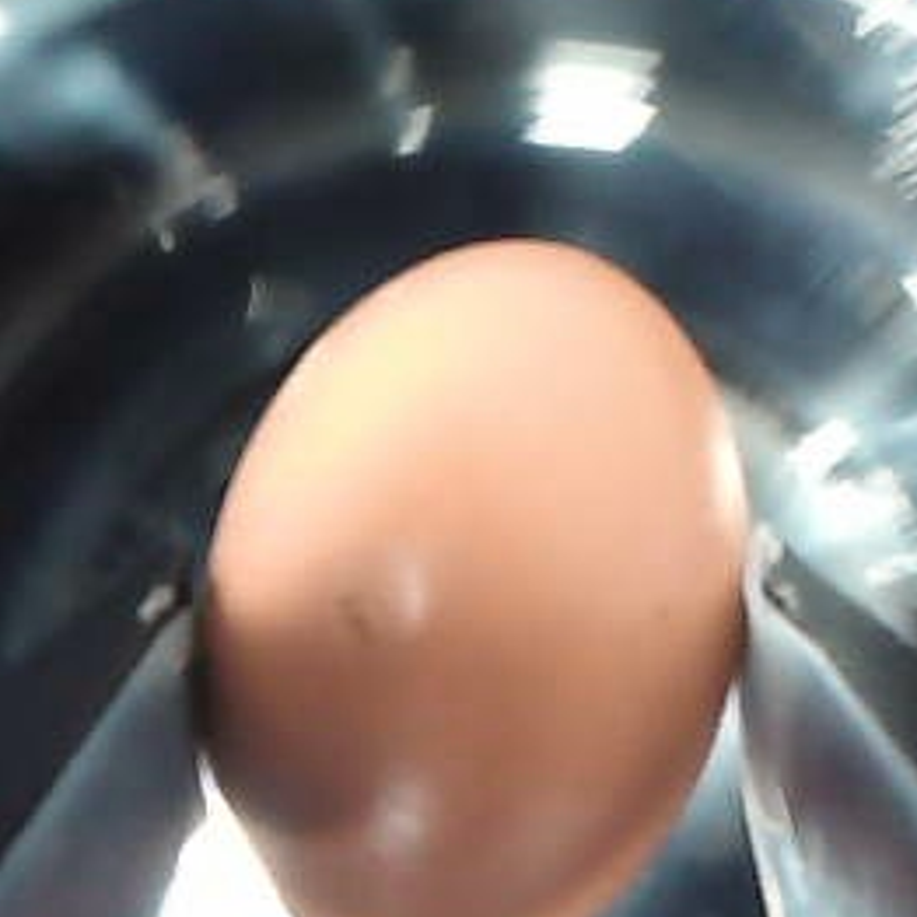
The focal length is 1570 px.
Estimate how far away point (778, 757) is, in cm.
11.5
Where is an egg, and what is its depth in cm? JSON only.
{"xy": [470, 600], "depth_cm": 10.7}
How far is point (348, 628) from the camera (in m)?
0.108
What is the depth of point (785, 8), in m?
0.186
